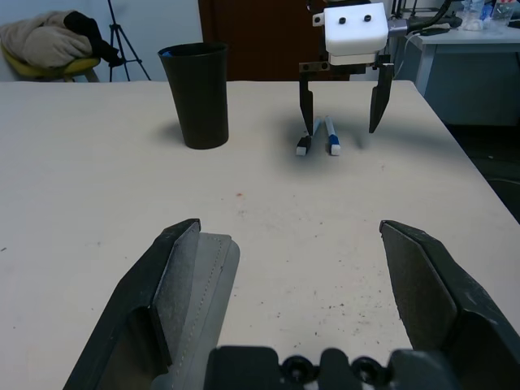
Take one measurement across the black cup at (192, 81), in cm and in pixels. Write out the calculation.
Actual size ≈ 13.0 cm
Opposite edges: (192, 44), (194, 148)
Apparent size = √((194 - 192)² + (148 - 44)²) = 104 px
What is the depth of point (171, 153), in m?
0.403
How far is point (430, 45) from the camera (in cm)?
111.8
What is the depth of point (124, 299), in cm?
7.4
